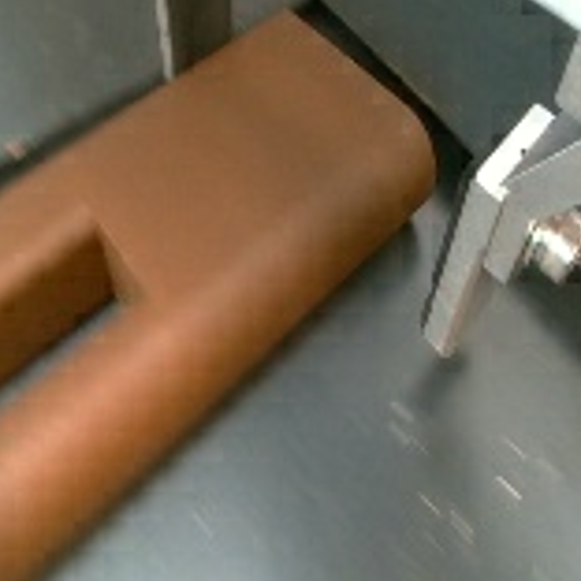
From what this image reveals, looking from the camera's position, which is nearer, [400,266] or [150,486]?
[150,486]

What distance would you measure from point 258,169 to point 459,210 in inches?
1.86

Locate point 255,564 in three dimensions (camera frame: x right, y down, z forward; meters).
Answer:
(-0.007, 0.042, 0.118)

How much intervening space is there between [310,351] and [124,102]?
0.281 feet

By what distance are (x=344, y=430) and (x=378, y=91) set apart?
2.79 inches

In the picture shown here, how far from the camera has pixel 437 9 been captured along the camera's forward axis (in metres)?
0.172

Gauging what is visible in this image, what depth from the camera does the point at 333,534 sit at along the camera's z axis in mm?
121

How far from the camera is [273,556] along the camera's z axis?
11.9cm

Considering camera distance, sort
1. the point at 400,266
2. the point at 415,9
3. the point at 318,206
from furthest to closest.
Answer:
the point at 415,9, the point at 400,266, the point at 318,206

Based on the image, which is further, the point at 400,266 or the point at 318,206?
the point at 400,266

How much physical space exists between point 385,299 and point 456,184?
3.9cm

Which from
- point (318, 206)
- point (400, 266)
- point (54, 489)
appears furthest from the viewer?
point (400, 266)

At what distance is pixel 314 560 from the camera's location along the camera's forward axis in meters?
0.118

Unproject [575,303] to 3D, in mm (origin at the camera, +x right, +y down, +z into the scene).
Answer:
(72, 2, 148)

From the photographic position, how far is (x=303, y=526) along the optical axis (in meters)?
0.122

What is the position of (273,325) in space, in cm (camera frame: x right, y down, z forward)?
(-0.4, 0.6, 12.7)

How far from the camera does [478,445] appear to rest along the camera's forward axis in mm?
130

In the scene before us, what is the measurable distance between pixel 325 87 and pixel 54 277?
0.278 ft

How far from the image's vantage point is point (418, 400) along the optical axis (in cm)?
13.6

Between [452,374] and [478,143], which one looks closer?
[452,374]

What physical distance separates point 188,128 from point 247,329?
49mm

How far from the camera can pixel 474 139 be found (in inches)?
6.31

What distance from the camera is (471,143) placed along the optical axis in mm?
161
